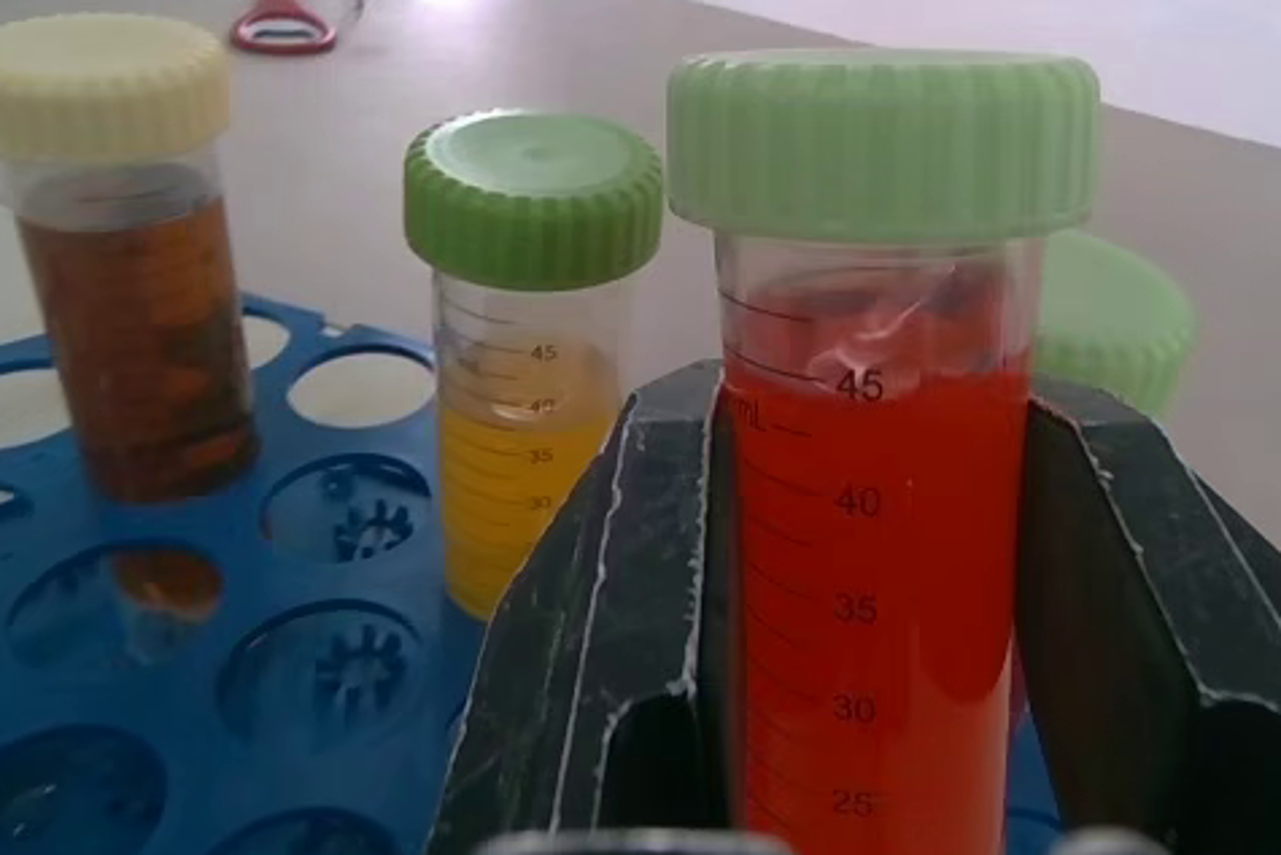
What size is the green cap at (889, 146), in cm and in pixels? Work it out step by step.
Actual span ≈ 3.2 cm
Edge pixels: (670, 146), (1093, 146)
Span in pixels = 1093 − 670 = 423 px
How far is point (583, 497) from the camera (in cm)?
7.4
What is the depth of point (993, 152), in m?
0.073
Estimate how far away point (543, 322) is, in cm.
14.2
